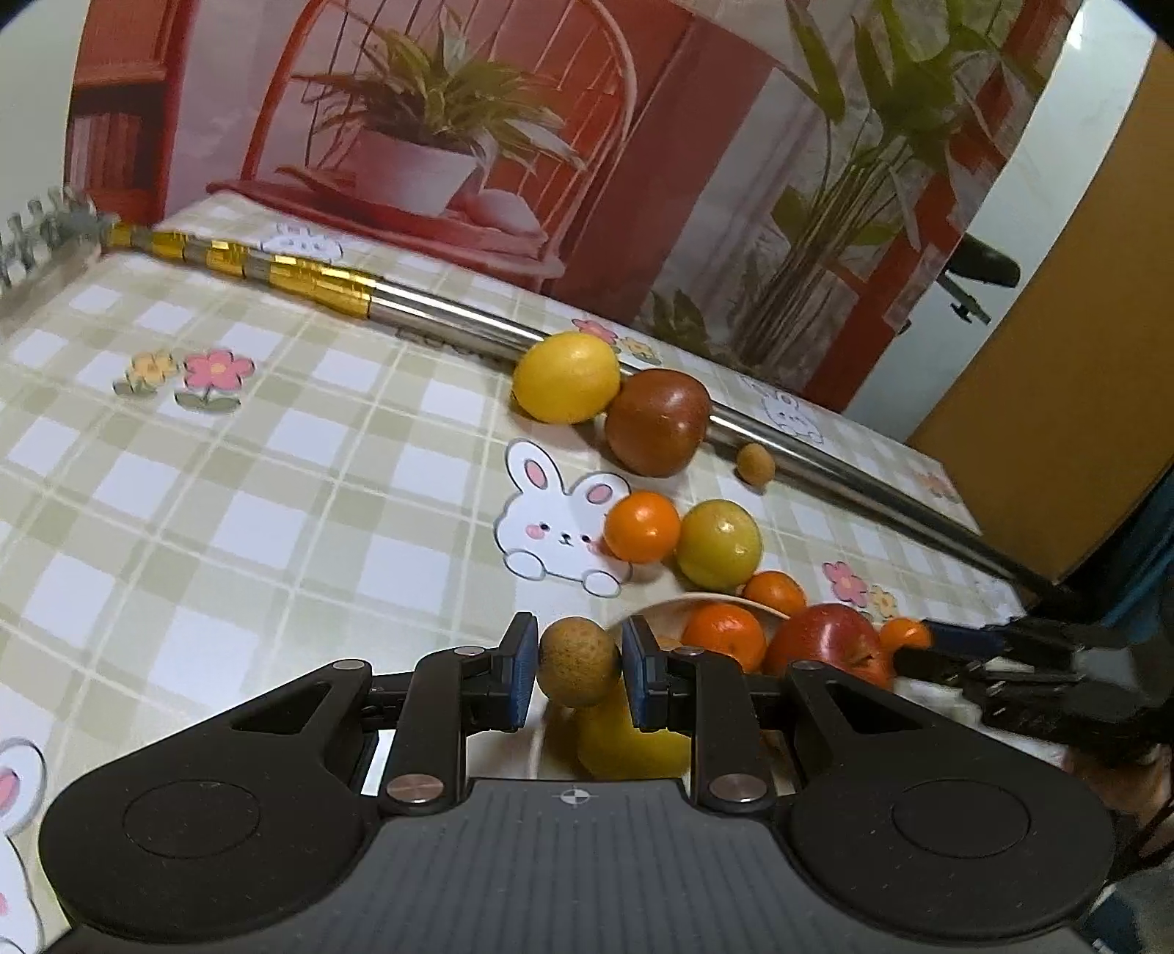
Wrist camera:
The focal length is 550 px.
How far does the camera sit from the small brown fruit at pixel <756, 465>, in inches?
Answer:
14.1 inches
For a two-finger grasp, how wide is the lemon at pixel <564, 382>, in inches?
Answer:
2.4 inches
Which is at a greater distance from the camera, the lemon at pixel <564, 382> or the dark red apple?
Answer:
The lemon
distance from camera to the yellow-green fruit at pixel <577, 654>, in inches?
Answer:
5.3 inches
